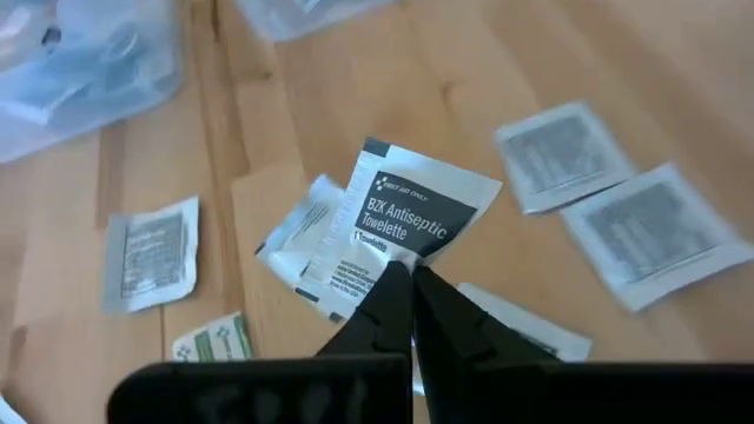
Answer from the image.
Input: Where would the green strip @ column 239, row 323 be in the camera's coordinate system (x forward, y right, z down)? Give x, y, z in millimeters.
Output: (181, -67, 51)
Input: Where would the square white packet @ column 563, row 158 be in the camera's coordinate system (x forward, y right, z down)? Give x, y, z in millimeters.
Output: (187, 90, -28)
